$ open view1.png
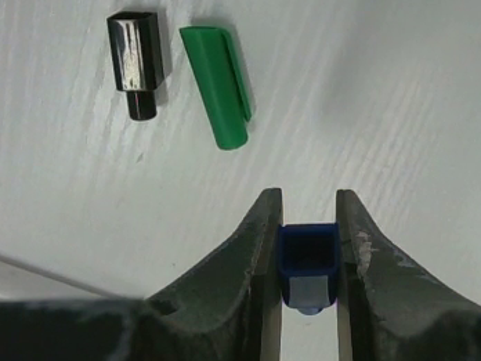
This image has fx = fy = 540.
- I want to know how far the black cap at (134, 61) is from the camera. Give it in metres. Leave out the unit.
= 0.169
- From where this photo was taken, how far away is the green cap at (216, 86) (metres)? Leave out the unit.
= 0.170
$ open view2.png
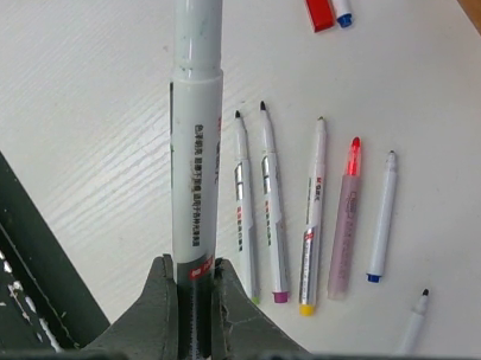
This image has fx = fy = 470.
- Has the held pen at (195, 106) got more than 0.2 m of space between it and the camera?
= no
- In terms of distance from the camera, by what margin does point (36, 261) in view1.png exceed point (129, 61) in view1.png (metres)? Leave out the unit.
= 0.053
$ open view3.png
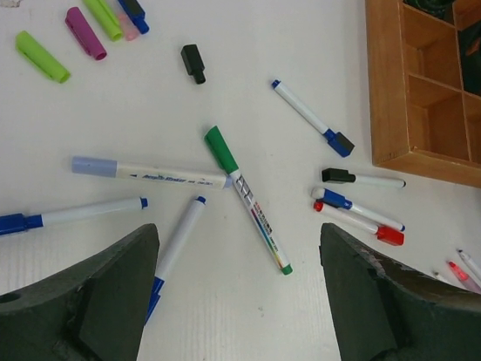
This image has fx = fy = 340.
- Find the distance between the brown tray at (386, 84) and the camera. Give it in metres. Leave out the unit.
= 0.361
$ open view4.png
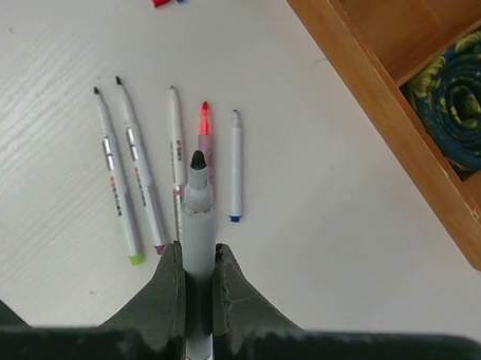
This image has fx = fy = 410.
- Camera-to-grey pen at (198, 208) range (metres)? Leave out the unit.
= 0.099
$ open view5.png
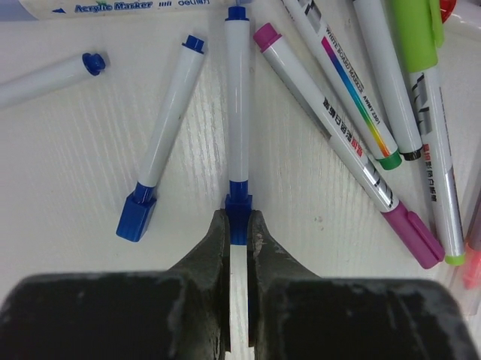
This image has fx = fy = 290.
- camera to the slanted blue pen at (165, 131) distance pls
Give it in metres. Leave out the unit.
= 0.133
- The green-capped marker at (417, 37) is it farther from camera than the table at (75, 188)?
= no
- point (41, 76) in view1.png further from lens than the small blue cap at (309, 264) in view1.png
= yes
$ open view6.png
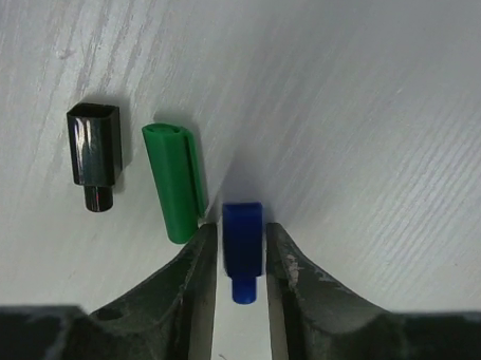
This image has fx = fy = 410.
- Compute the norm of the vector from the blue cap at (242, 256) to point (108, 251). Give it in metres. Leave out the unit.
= 0.051
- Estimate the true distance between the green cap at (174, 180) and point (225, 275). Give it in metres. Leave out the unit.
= 0.050
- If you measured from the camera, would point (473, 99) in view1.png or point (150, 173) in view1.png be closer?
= point (473, 99) in view1.png
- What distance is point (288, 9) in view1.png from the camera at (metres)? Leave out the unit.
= 0.166
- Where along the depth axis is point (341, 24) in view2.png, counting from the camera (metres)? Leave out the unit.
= 0.315
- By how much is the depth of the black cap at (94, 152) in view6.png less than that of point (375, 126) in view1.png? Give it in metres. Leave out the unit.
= 0.057
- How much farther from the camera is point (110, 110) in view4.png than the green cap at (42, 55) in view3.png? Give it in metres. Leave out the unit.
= 0.051
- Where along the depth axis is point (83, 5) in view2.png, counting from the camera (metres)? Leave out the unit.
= 0.349
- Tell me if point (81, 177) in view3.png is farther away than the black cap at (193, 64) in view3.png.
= no
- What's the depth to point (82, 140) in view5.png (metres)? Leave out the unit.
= 0.145
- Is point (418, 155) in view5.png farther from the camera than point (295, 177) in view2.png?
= no
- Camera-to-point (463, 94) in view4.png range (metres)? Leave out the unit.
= 0.306
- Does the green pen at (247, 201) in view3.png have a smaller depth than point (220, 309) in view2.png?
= no
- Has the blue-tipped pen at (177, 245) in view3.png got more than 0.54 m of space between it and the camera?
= no
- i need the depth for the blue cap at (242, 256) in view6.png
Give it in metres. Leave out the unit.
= 0.142
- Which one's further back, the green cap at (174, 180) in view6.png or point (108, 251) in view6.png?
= point (108, 251) in view6.png
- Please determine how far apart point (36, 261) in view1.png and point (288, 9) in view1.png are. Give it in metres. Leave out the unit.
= 0.136
